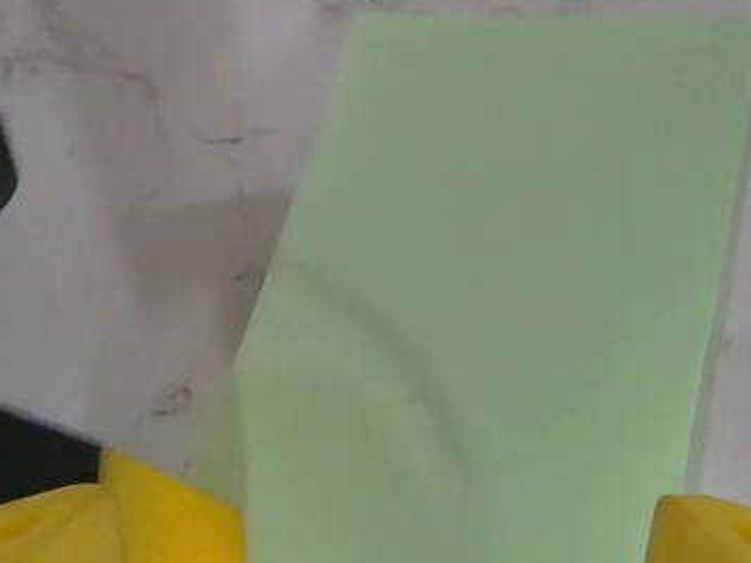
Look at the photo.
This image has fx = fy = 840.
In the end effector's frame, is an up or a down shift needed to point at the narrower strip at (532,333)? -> Down.
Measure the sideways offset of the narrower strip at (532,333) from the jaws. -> Right: 3.0 cm.
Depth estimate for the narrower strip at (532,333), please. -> 17.6 cm.
